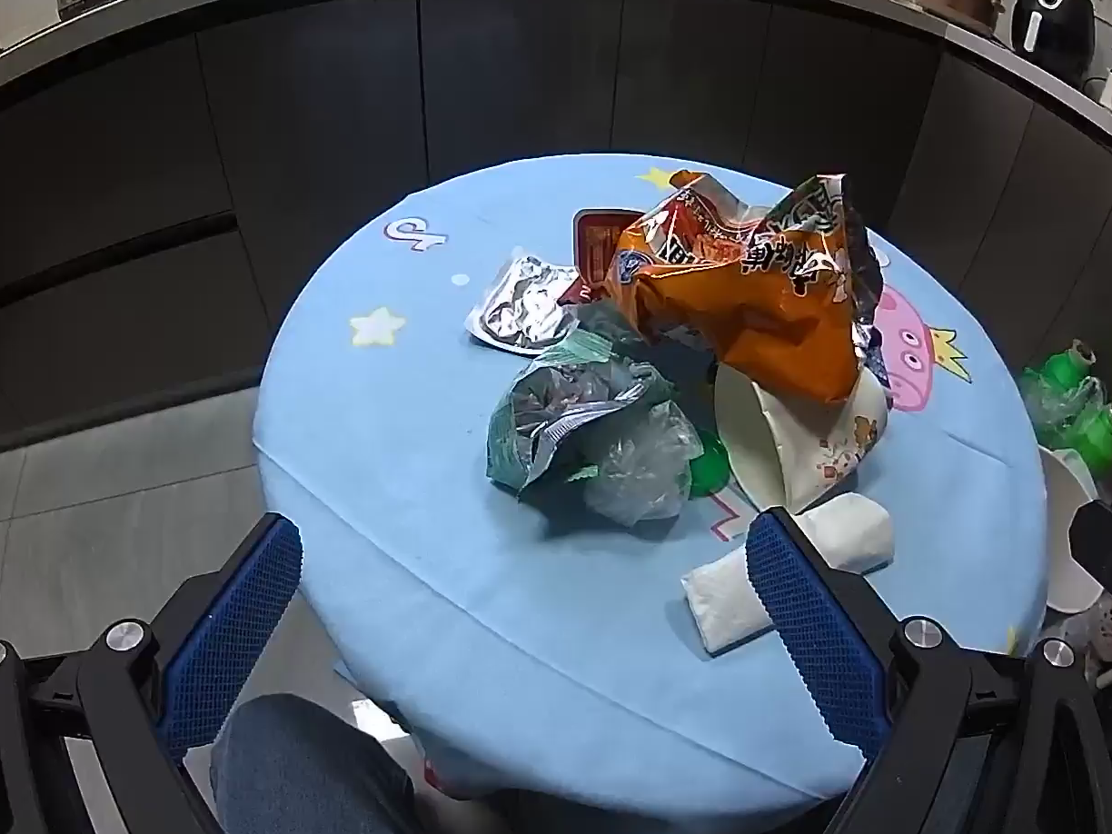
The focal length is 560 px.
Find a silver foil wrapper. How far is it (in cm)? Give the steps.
Position in the image: (525, 307)
Opposite edges: (485, 293), (572, 318)
Size in pixels = √((572 - 485)² + (318 - 293)²) = 91 px
Real size ≈ 6.0 cm
Depth = focal length · real size / size in pixels = 560 · 6.0 / 91 = 36.9 cm
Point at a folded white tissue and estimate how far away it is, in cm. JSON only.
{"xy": [730, 603], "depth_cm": 20.7}
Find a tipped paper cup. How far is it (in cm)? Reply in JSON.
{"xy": [798, 439], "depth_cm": 24.5}
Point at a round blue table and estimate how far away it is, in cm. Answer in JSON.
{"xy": [398, 511], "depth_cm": 25.4}
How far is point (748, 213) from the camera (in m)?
0.317
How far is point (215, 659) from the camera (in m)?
0.071
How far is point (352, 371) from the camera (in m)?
0.322
